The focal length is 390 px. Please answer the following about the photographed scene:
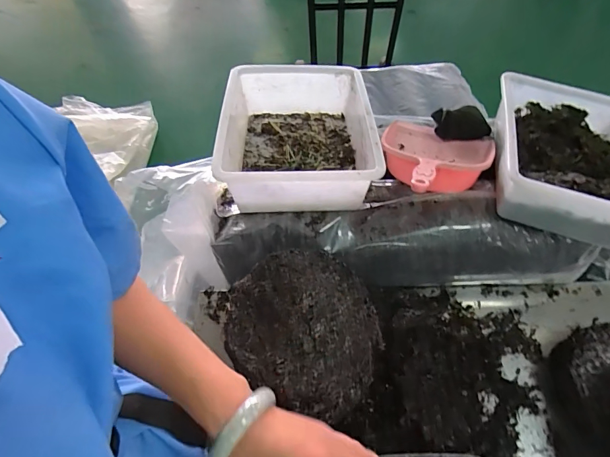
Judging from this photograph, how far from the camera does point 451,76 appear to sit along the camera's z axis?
1.644 m

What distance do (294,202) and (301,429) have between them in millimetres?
400

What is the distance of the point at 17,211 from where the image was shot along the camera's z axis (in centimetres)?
21.6

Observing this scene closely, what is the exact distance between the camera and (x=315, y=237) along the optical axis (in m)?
0.691

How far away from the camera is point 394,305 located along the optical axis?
0.747 m

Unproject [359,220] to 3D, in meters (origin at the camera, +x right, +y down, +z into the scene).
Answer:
(0.102, -0.017, 0.714)

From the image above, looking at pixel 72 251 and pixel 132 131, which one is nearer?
pixel 72 251

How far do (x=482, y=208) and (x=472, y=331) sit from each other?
0.763ft

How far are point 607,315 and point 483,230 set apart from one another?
0.322 metres

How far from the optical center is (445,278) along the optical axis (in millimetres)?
746

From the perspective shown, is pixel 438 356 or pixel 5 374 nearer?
pixel 5 374

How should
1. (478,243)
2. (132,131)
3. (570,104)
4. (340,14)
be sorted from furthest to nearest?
(132,131), (340,14), (570,104), (478,243)

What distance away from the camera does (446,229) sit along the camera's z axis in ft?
2.288

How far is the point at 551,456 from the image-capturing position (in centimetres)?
62.0

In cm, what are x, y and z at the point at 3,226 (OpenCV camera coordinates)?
(-15.6, -0.2, 21.5)

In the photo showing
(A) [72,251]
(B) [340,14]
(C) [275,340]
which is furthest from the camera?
(B) [340,14]

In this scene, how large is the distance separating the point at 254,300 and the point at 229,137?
14.67 inches

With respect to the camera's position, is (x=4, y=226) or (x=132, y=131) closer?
(x=4, y=226)

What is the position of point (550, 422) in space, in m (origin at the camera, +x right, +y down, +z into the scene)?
(0.406, 0.319, 0.645)

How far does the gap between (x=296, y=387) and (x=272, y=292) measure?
13.0cm

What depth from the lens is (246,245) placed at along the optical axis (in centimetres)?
70.3

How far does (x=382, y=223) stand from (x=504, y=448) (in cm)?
40.1

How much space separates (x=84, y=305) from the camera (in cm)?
26.4
